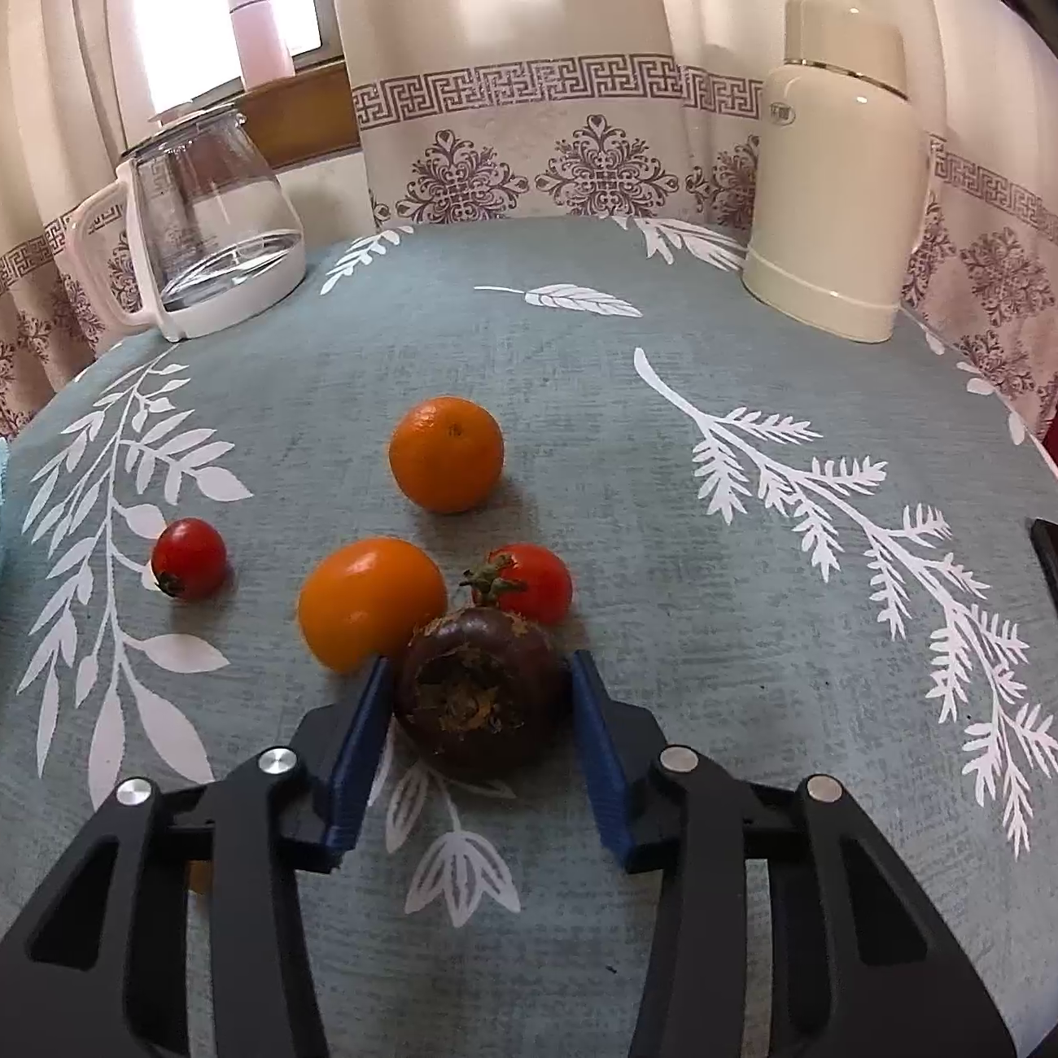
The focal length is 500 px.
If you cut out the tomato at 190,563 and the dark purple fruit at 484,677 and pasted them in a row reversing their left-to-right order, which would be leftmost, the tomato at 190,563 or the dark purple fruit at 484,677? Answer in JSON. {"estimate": "the dark purple fruit"}
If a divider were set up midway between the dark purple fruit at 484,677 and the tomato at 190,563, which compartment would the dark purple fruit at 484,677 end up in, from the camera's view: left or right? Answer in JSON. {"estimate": "right"}
